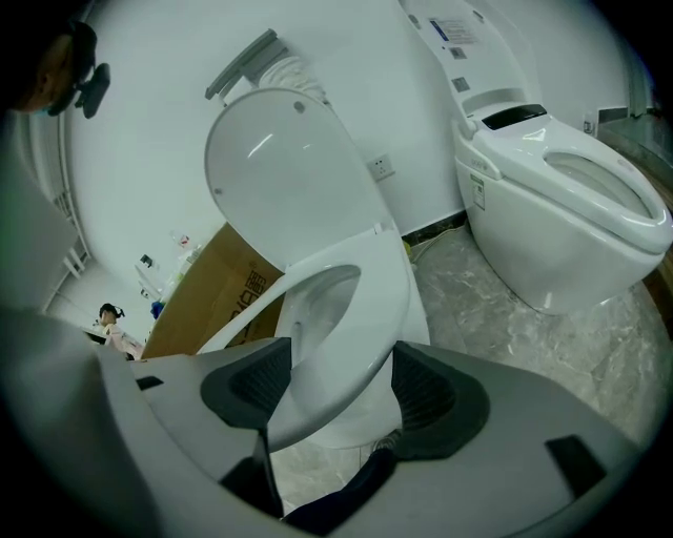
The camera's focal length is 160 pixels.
(1) camera to the spot at [253, 251] distance pls
Answer in mm. Return JSON.
Solution: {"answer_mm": 630}
(2) Work out whether the spot at [374, 166] or the spot at [444, 208] is the more distant one. Return JSON.
Solution: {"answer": "spot at [444, 208]"}
(3) What's the z-distance of the spot at [257, 184] from the camera? Answer in mm. Return JSON.
Solution: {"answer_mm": 308}
(4) Tell me the distance from the viewpoint to the spot at [311, 183]. Answer in mm. Return JSON.
Solution: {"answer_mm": 301}
(5) Depth of the spot at [320, 213] from the viewer? Answer in mm. Return JSON.
Solution: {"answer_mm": 348}
